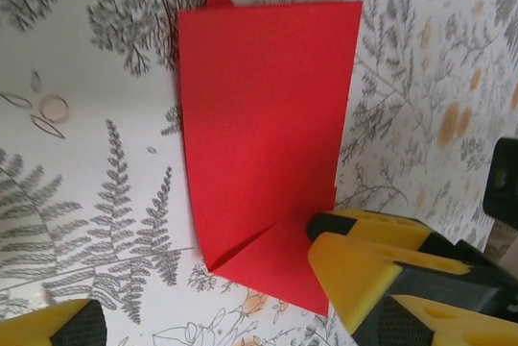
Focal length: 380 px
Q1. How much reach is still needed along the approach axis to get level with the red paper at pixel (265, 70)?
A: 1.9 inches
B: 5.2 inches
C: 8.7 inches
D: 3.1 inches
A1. D

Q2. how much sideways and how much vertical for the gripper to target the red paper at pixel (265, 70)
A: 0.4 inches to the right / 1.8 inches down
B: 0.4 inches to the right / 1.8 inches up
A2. B

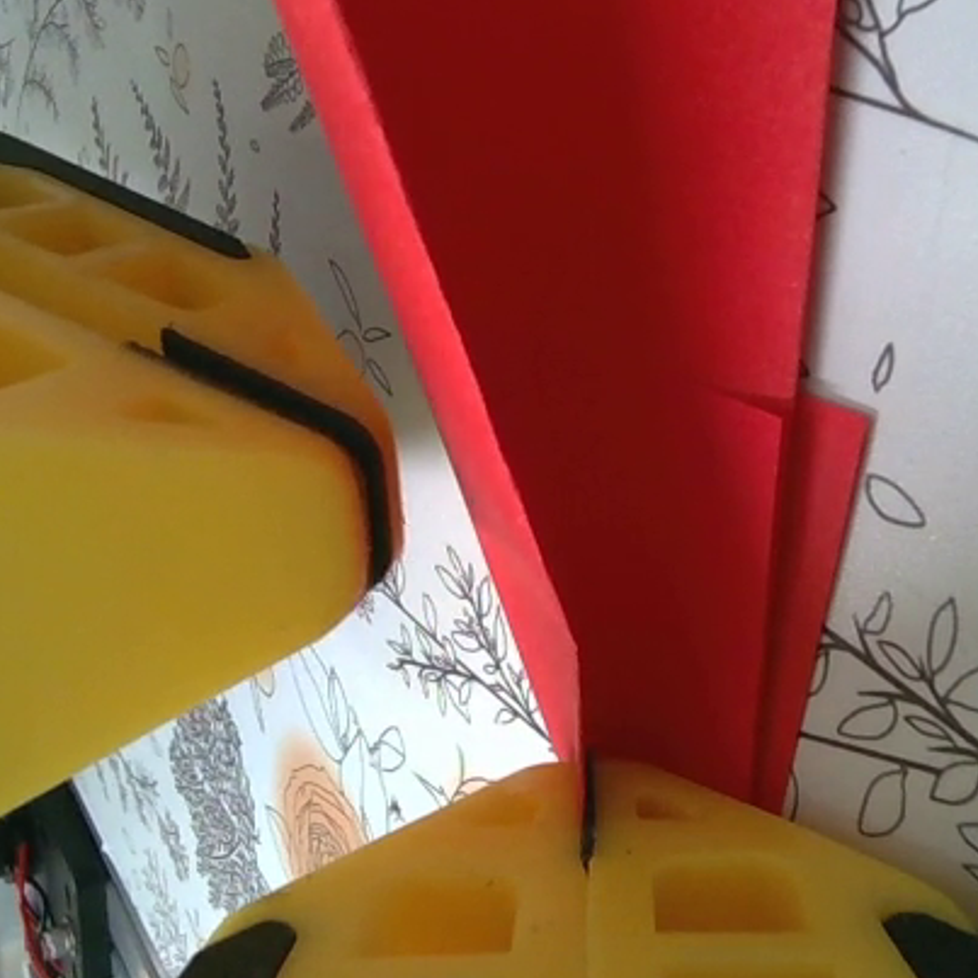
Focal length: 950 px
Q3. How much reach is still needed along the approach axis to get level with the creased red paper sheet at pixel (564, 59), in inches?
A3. 0.5 inches

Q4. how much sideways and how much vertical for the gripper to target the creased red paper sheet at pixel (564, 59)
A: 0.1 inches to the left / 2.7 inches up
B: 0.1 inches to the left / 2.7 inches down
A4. A

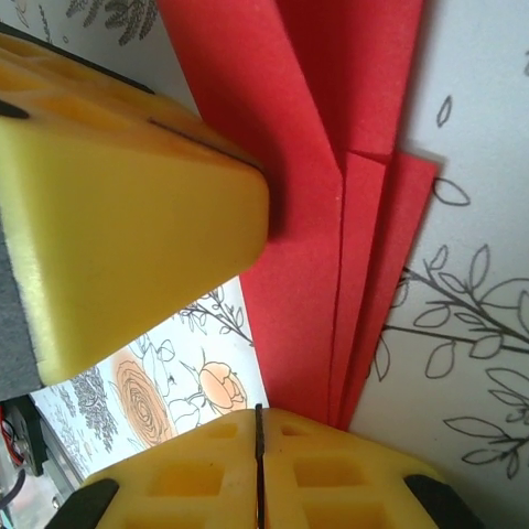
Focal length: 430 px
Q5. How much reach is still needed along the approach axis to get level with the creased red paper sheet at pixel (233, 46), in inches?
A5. 0.2 inches

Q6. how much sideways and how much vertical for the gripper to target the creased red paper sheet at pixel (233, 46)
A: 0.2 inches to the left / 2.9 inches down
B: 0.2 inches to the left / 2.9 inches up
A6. B

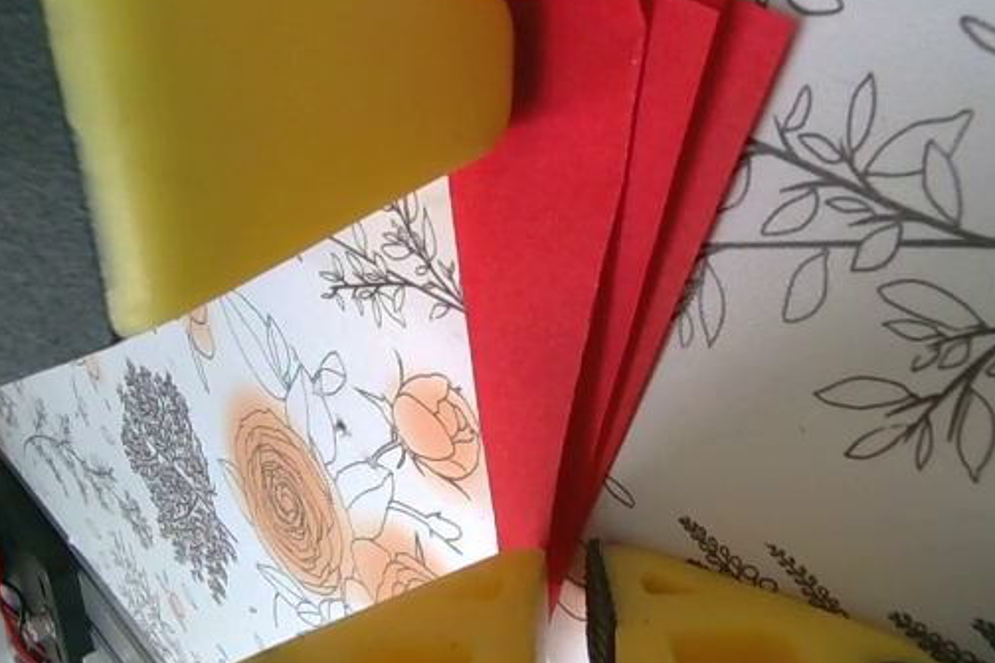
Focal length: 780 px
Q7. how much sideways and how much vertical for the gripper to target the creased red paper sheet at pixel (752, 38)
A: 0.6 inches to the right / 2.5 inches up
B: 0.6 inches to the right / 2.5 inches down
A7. A

